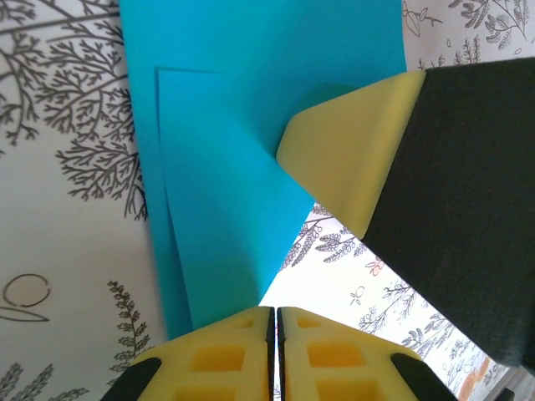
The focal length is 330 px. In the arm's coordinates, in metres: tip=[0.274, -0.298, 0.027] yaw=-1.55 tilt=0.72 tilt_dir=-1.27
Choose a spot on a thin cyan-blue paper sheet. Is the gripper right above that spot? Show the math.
Thin cyan-blue paper sheet: at (221, 71)
Spot straight below the gripper: (252, 303)
Offset right in the image ≈ -0.007 m
Offset up in the image ≈ 0.067 m
Image right, in the arm's axes = (cos(yaw), sin(yaw)) = (cos(-1.55), sin(-1.55)) = (0.021, -1.000)
Image up, in the arm's axes = (-sin(yaw), cos(yaw)) = (1.000, 0.021)
Move = offset right · image right + offset up · image up = -0.007 · (0.021, -1.000) + 0.067 · (1.000, 0.021) = (0.067, 0.008) m
Goal = tip + move = (0.274, -0.298) + (0.067, 0.008) = (0.341, -0.290) m
Distance to move = √(0.067² + 0.008²) = 0.067 m
Lined up (within 0.02 m)? 0.067 ≥ 0.02, so no
